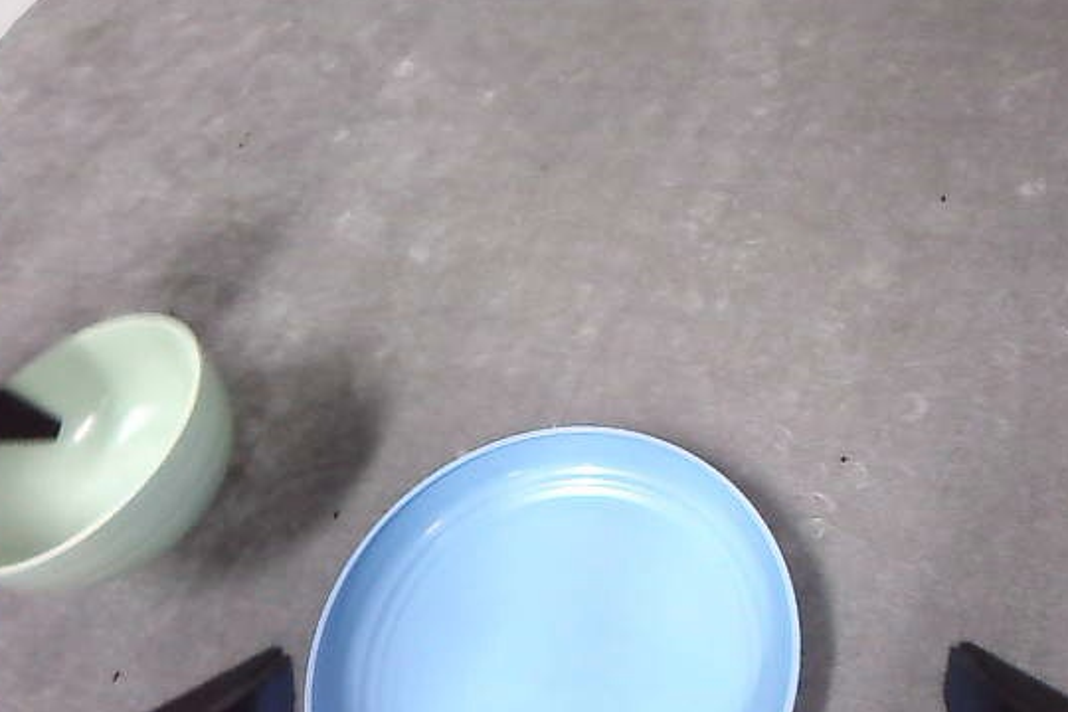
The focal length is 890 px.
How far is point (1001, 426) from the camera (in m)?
0.384
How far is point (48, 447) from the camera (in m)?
0.424
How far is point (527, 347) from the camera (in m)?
0.467
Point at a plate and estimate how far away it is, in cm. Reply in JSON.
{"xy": [554, 673], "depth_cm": 37.1}
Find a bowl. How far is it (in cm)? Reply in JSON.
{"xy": [101, 453], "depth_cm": 43.0}
